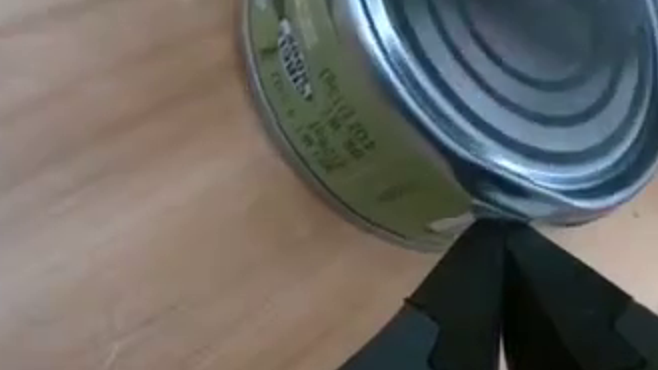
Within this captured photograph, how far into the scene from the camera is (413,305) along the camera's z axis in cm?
7.4

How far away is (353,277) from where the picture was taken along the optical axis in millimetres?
114

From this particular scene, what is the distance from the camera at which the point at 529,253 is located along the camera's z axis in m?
0.087

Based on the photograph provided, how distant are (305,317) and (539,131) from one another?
1.93 inches

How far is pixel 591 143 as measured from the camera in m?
0.109

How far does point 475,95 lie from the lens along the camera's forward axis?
101 millimetres

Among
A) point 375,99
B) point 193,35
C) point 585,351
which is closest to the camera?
point 585,351

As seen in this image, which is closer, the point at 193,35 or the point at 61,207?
the point at 61,207

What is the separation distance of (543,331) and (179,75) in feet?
0.237

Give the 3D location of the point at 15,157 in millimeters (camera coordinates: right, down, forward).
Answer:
(-42, -4, 95)

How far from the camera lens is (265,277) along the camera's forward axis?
0.107 meters

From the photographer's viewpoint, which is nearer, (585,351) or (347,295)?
(585,351)

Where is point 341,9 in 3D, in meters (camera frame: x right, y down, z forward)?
(0.002, -0.026, 0.095)

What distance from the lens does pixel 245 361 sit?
0.103 meters

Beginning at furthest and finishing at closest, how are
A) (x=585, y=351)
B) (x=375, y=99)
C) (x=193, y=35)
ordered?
(x=193, y=35), (x=375, y=99), (x=585, y=351)

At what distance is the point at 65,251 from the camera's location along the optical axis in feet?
0.309

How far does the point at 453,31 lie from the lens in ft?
0.340

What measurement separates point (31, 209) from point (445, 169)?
5.7cm

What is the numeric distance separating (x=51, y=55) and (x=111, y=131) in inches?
0.69

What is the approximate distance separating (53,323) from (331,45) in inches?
2.07

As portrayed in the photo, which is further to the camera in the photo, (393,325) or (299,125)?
(299,125)

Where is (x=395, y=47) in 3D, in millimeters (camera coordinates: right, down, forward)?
(10, -21, 95)

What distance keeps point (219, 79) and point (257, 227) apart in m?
0.026
